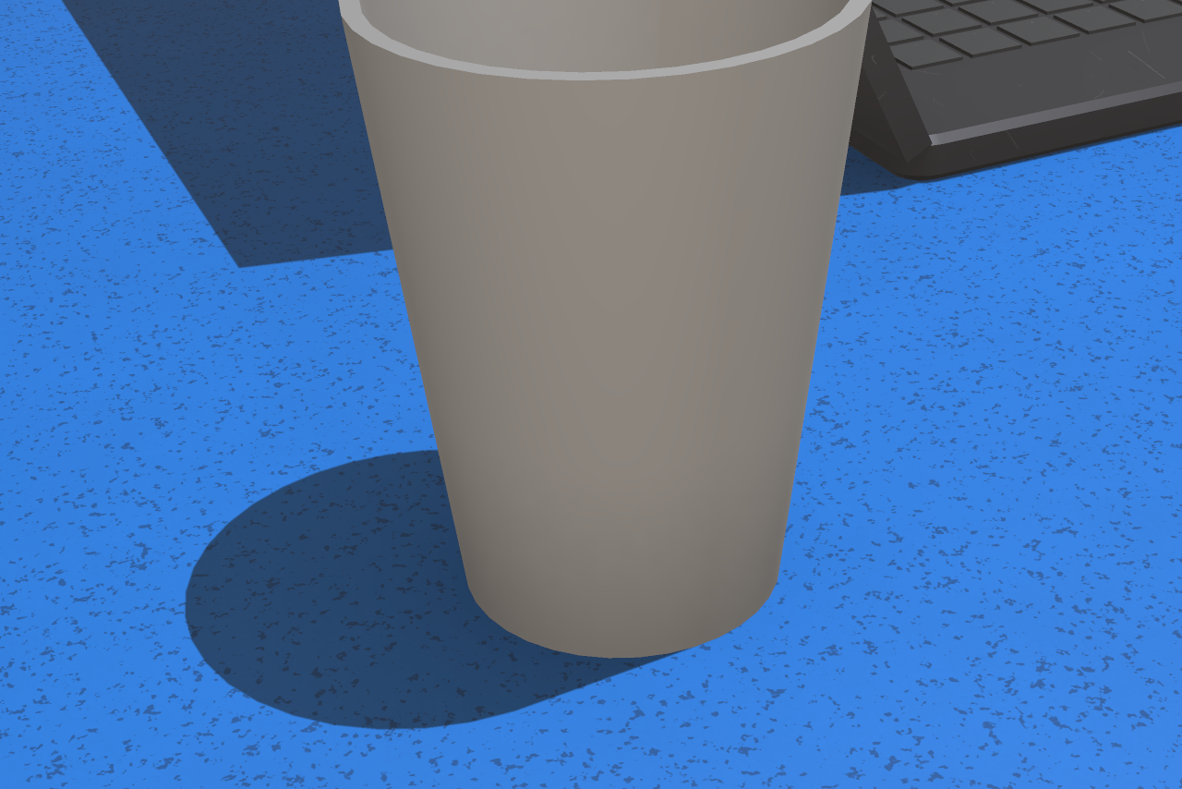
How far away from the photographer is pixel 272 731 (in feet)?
0.952

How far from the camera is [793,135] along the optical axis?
257 mm

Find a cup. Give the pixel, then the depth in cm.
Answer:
(613, 288), 26.0 cm

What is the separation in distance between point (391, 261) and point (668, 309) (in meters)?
0.180

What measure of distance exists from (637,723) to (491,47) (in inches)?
4.43

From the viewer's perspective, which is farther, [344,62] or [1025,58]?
[344,62]

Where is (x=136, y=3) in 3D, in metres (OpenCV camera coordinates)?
(-0.147, -0.126, 0.604)

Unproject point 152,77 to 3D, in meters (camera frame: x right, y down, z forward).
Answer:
(-0.127, -0.092, 0.544)

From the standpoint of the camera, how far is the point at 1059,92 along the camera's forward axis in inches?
18.83

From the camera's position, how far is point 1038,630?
30.6 centimetres

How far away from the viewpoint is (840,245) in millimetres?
433

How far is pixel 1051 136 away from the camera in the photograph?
1.543 ft

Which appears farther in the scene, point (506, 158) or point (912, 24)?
point (912, 24)

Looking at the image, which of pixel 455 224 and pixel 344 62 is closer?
pixel 455 224

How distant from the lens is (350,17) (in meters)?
0.266

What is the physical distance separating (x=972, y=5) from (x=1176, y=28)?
5.7 cm

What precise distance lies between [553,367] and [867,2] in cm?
6.8

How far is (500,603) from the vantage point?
0.307 m
